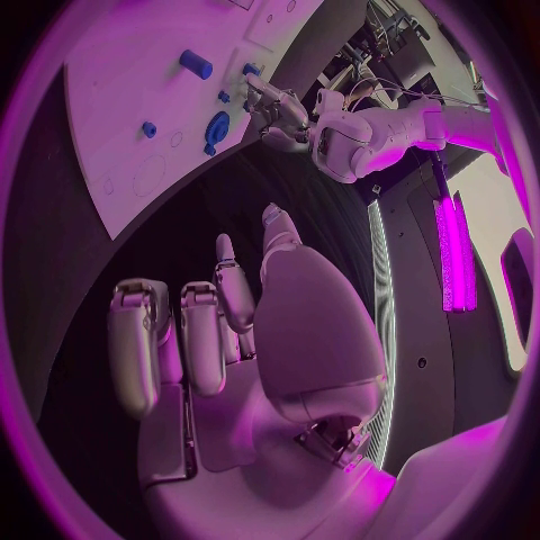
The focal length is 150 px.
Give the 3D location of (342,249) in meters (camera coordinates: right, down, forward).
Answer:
(0.660, -0.141, 1.202)

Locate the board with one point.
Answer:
(125, 101)

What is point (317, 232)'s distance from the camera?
3.388ft

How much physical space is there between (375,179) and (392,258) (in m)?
1.216

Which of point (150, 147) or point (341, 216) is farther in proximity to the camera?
point (341, 216)

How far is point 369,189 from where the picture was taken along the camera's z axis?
2.053m

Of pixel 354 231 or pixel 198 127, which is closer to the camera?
pixel 198 127

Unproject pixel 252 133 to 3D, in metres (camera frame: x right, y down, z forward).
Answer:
(-0.043, -0.366, 0.432)

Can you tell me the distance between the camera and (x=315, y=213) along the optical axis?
1094 mm

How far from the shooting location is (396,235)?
4.794 feet

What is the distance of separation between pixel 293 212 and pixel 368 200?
6.962 ft

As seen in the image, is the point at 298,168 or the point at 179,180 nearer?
the point at 179,180

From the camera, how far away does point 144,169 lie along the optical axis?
16.4 cm

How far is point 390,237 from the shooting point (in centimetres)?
153.3

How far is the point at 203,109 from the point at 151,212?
0.191 meters

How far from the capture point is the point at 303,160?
126.7cm

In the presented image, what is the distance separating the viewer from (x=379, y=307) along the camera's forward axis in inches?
51.34

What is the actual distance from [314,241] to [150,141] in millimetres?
966
